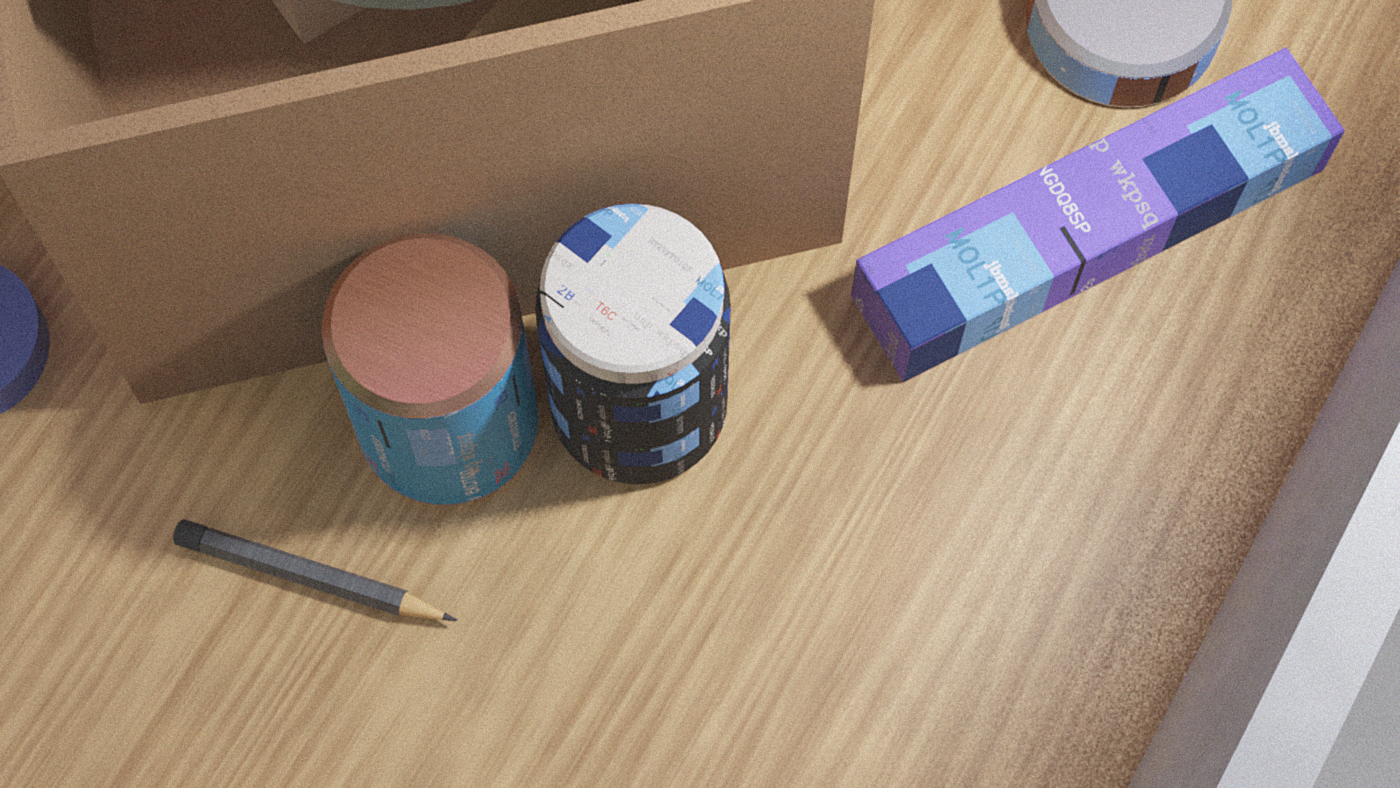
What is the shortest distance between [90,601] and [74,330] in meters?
0.118

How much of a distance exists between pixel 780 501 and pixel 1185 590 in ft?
0.545

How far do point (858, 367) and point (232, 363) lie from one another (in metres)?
0.257

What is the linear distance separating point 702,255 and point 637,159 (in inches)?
1.87

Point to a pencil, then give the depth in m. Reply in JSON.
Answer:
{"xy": [303, 571], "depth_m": 0.960}

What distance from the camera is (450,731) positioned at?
3.107ft

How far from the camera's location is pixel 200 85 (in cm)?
104.5

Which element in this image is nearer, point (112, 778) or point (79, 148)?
point (79, 148)

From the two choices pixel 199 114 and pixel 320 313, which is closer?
pixel 199 114

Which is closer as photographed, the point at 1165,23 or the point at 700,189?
the point at 700,189

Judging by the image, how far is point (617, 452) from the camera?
943mm

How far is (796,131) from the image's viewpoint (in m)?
0.913

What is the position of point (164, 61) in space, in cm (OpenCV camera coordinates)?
(-23.3, -14.5, 104.9)

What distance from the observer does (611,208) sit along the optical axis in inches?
35.09

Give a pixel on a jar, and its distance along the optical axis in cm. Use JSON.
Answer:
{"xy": [635, 343], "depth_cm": 87.1}

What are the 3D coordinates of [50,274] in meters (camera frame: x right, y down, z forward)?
(-0.274, -0.050, 1.017)

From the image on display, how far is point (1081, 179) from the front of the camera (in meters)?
0.990

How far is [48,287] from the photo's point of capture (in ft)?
3.328

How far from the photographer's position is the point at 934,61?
3.456 ft
